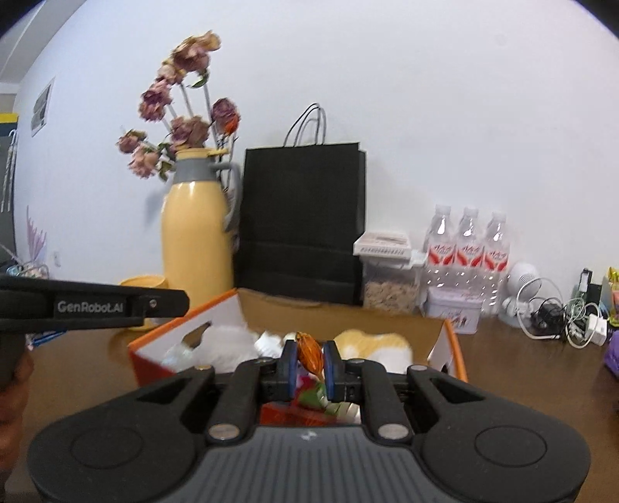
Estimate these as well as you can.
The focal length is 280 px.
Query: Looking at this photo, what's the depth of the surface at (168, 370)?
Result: ~23.4 cm.
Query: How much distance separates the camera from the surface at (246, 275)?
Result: ~62.4 cm.
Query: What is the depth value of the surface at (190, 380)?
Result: ~7.9 cm.
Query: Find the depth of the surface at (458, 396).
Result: ~7.2 cm.
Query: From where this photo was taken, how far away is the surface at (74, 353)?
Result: ~34.1 cm.
